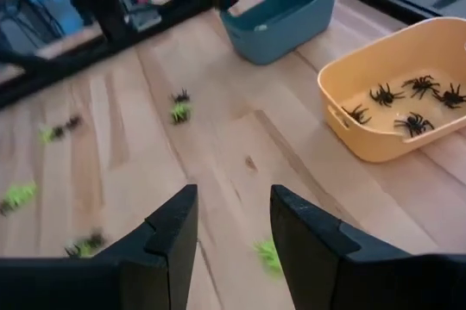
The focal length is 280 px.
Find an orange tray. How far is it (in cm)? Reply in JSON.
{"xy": [395, 95], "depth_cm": 30.0}
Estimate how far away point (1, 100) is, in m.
0.53
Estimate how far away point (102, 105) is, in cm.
45.2
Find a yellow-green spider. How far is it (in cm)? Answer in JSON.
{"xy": [267, 255], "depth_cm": 24.3}
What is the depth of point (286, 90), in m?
0.36
